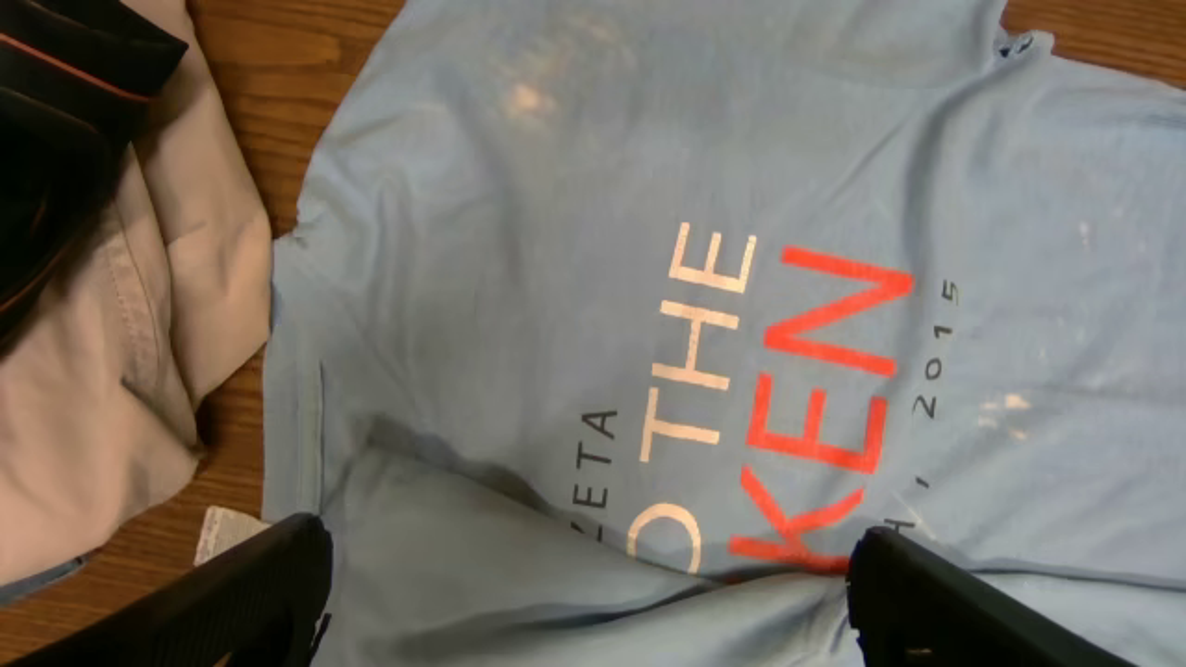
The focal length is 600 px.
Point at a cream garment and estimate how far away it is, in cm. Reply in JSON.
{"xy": [151, 317], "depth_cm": 19.0}
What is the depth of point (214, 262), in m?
0.211
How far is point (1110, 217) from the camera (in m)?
0.252
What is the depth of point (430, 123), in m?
0.234
